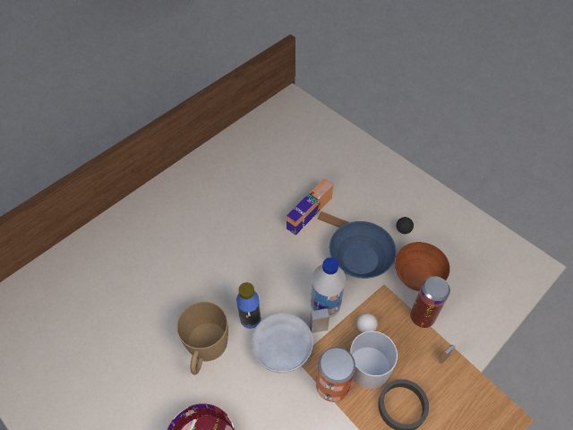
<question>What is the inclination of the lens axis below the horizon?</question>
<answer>55°</answer>
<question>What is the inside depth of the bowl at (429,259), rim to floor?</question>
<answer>0.053 metres</answer>
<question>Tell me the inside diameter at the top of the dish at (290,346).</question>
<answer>0.120 metres</answer>
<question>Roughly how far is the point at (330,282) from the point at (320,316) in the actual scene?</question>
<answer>0.083 metres</answer>
